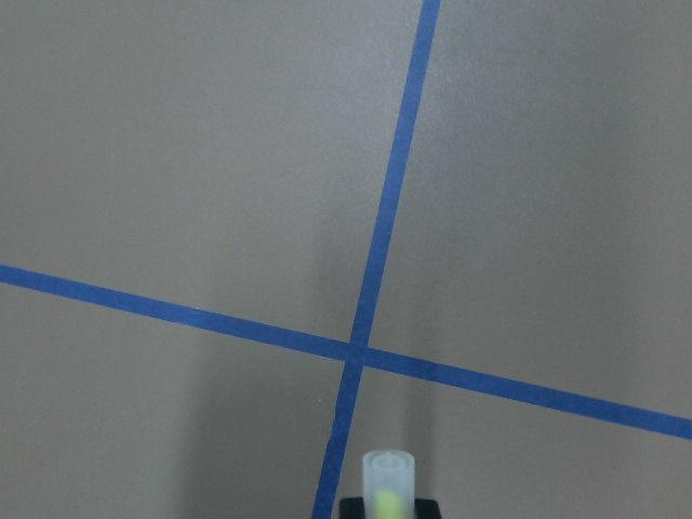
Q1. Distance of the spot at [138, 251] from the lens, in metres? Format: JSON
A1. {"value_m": 0.290}

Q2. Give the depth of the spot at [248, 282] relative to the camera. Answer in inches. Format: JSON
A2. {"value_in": 11.1}

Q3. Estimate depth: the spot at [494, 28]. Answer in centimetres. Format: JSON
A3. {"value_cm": 29.0}

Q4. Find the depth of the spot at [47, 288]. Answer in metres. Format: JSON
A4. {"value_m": 0.291}

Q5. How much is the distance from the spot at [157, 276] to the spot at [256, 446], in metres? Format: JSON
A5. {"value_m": 0.111}

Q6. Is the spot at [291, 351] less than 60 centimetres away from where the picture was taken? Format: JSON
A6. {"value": true}

